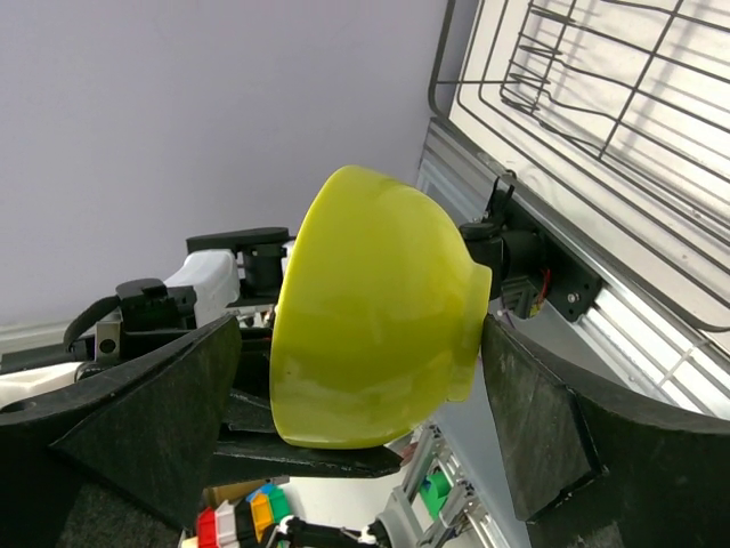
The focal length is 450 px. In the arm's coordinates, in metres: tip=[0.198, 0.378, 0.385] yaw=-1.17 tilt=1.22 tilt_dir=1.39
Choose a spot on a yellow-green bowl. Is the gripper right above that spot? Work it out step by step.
Yellow-green bowl: pixel (383, 299)
Going straight down, the gripper lands at: (358, 327)
Offset right in the image ≈ 0.015 m
Offset up in the image ≈ 0.015 m
Image right, in the arm's axes = (cos(yaw), sin(yaw)) = (cos(-1.17), sin(-1.17)) = (0.390, -0.921)
Image up, in the arm's axes = (-sin(yaw), cos(yaw)) = (0.921, 0.390)
Move = offset right · image right + offset up · image up = 0.015 · (0.390, -0.921) + 0.015 · (0.921, 0.390) = (0.020, -0.008) m
New position = tip + move = (0.198, 0.378) + (0.020, -0.008) = (0.218, 0.370) m
Distance to move = √(0.020² + (-0.008)²) = 0.022 m
Lined up (within 0.02 m)? 0.022 ≥ 0.02, so no
